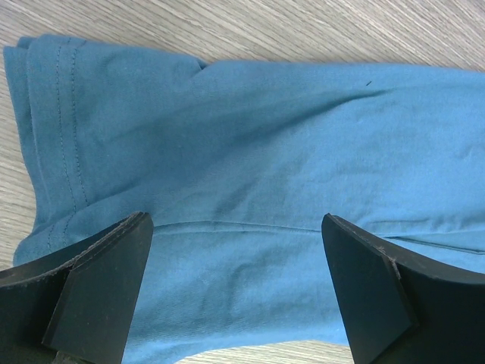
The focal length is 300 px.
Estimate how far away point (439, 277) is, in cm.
7.0
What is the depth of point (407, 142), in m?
0.219
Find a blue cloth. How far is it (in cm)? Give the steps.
Pixel: (238, 152)
Edges: (244, 61), (244, 344)
Size in pixels = 344 - 61 = 283 px
Actual size ≈ 18.7 cm
Distance = focal length · actual size / size in pixels = 300 · 18.7 / 283 = 19.8 cm
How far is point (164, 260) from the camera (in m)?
0.185
